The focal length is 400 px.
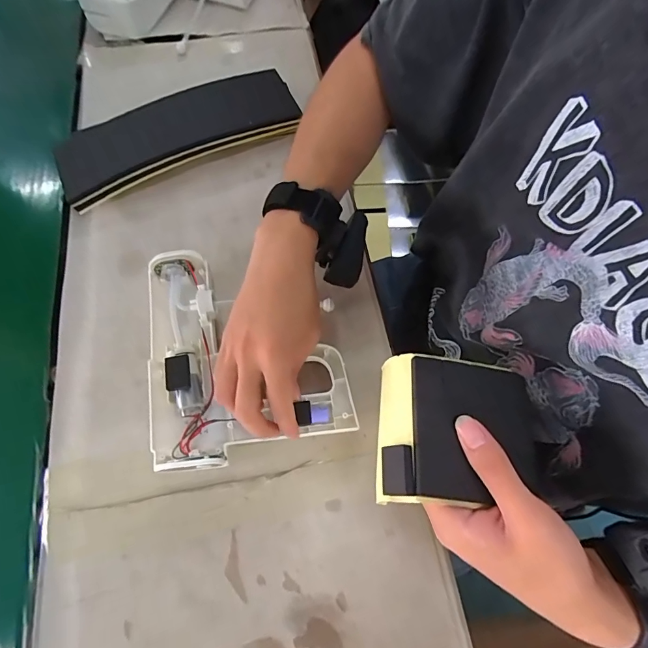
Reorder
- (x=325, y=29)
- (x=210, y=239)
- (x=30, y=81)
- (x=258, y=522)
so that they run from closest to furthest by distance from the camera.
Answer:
1. (x=258, y=522)
2. (x=210, y=239)
3. (x=30, y=81)
4. (x=325, y=29)

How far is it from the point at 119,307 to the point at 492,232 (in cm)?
38.5

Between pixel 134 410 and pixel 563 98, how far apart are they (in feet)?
1.378

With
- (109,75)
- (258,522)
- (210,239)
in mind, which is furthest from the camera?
(109,75)

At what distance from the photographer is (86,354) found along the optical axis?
0.417m

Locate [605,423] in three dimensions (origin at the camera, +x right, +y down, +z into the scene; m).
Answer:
(0.186, 0.066, 0.274)

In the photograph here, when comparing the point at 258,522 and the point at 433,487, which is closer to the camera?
the point at 433,487

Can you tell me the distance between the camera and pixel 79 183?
577mm

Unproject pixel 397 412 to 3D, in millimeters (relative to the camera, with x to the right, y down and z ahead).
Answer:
(51, 62, 289)

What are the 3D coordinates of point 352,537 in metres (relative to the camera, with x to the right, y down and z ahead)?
(0.024, 0.184, 0.355)

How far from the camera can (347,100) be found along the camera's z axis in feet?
1.171

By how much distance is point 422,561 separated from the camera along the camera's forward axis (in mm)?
350

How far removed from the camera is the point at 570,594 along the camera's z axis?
0.233 m

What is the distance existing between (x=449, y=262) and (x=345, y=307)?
125mm

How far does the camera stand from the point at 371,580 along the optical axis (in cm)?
34.4

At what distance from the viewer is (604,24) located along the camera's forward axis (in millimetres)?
196

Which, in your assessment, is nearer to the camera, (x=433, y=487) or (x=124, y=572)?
(x=433, y=487)

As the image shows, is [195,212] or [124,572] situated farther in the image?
[195,212]

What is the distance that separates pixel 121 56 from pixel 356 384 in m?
0.593

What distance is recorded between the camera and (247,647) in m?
0.327

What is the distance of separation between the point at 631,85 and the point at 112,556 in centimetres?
47.9

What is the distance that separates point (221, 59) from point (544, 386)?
2.007 feet

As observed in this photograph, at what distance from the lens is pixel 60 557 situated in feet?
1.134
